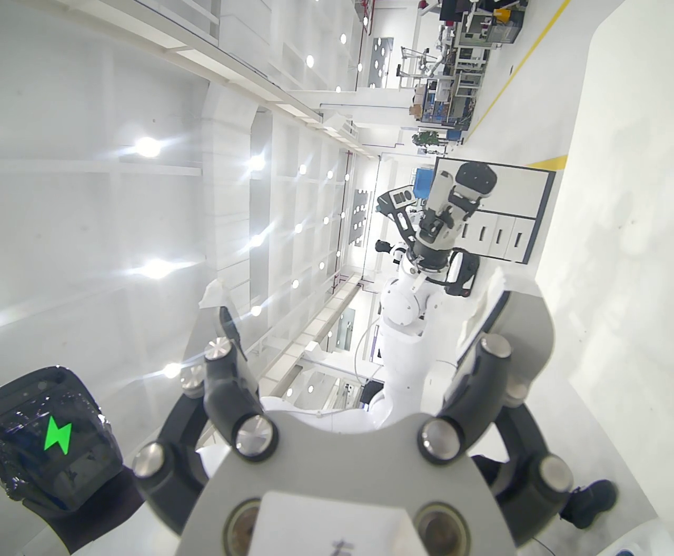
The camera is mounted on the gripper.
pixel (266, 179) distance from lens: 4.37 m
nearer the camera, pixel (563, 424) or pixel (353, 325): pixel (563, 424)
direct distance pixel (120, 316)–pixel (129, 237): 0.89 m
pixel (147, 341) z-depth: 2.93 m
